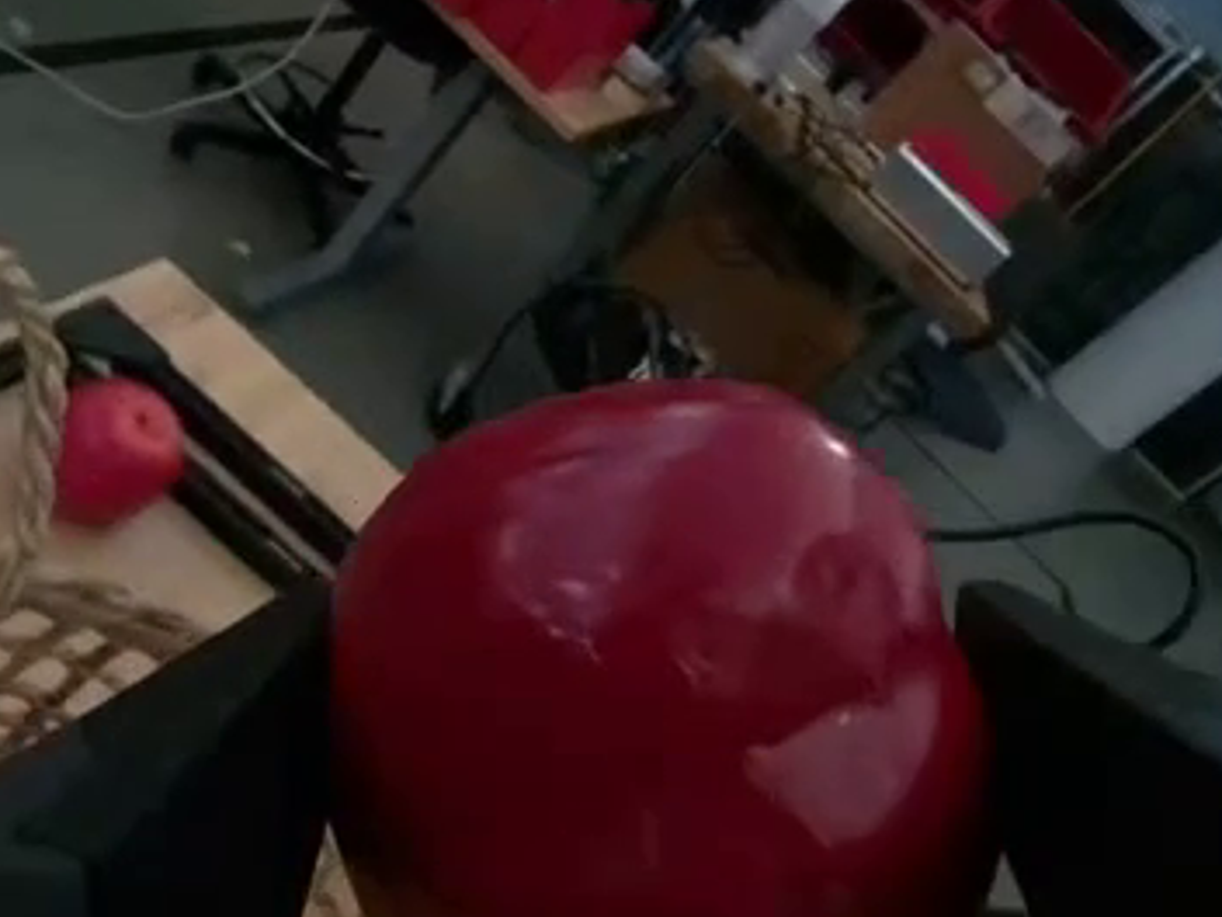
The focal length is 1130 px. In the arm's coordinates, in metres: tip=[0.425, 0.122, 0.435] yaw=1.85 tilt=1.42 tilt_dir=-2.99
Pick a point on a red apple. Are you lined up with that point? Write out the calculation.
Red apple: at (123, 446)
Going straight down, the gripper lands at: (664, 640)
Offset right in the image ≈ -0.045 m
Offset up in the image ≈ 0.311 m
Image right, in the arm's axes = (cos(yaw), sin(yaw)) = (cos(1.85), sin(1.85)) = (-0.276, 0.961)
Image up, in the arm's axes = (-sin(yaw), cos(yaw)) = (-0.961, -0.276)
Move = offset right · image right + offset up · image up = -0.045 · (-0.276, 0.961) + 0.311 · (-0.961, -0.276) = (-0.286, -0.129) m
Target = tip + move = (0.425, 0.122) + (-0.286, -0.129) = (0.139, -0.007) m
Distance to move = √((-0.286)² + (-0.129)²) = 0.314 m
Lined up (within 0.02 m)? 0.314 ≥ 0.02, so no
